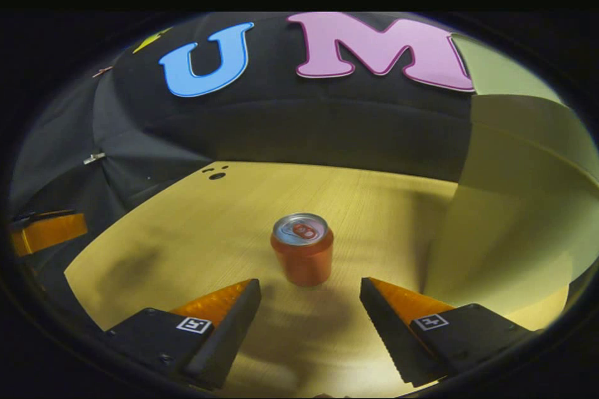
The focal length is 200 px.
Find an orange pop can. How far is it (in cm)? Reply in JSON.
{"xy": [302, 237], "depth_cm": 19.8}
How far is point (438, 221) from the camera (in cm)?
36.0
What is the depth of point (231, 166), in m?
0.707
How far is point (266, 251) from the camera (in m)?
0.329
